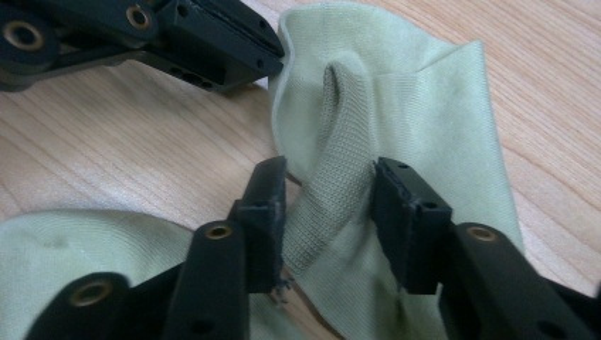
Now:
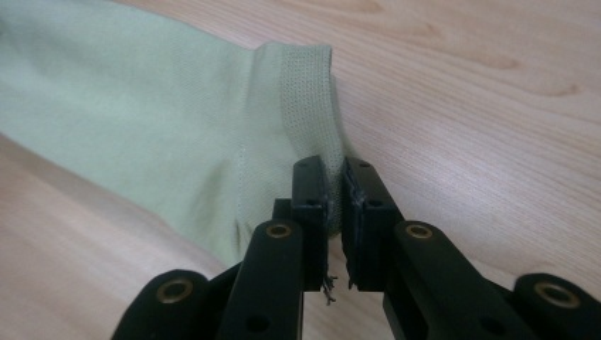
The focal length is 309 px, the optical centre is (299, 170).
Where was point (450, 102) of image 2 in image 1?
out of view
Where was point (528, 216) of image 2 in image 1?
out of view
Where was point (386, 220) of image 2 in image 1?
on the gripper
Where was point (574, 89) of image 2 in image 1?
out of view
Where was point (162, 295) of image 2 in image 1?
on the gripper
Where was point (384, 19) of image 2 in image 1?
out of view
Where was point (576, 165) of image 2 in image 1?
out of view
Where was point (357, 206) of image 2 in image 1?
on the gripper
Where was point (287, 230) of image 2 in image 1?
on the gripper
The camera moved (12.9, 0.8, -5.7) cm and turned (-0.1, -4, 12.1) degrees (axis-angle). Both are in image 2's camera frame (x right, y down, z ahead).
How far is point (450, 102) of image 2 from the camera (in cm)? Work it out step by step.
Match in image 1: out of view, so can't triangulate
Depth by eye ≈ 16.8 cm
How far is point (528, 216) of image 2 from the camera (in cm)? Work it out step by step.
Match in image 1: out of view, so can't triangulate
Depth by eye ≈ 15.4 cm
